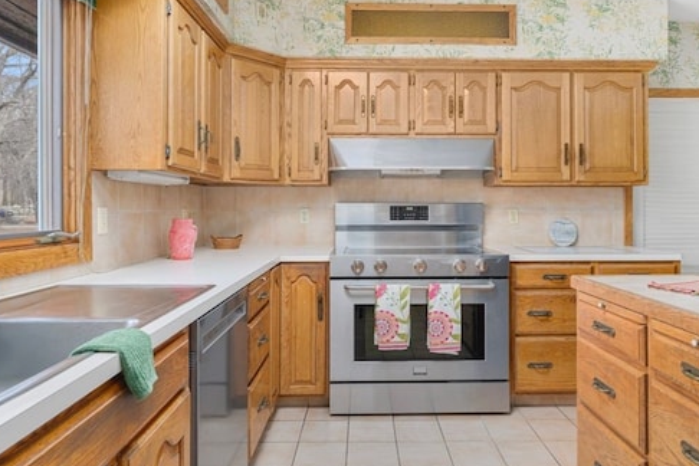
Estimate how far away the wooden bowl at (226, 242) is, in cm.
302.3
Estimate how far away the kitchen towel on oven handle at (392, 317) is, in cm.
266.2
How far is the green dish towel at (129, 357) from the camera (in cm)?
94.6
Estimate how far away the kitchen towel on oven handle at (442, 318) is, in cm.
268.0
